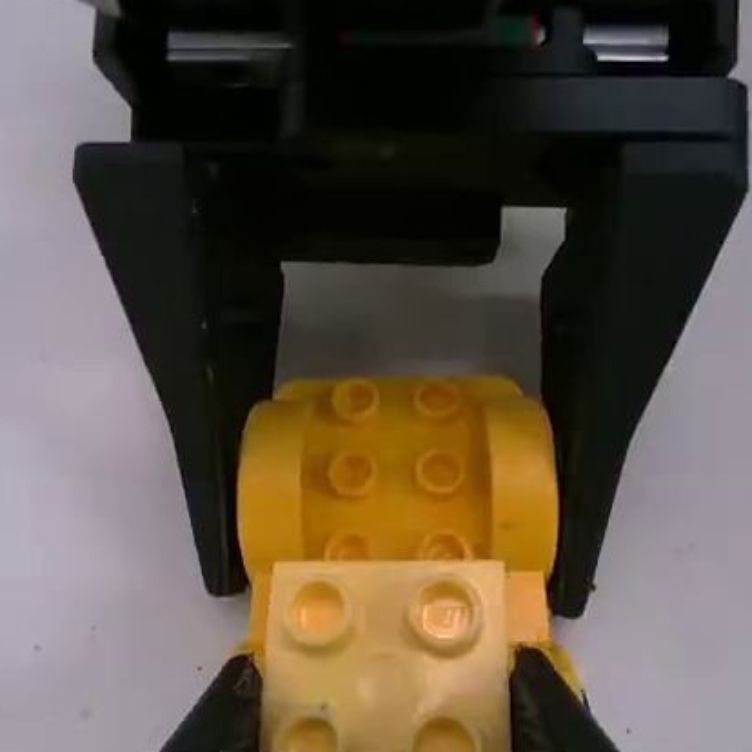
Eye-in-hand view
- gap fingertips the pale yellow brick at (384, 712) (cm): 0.9
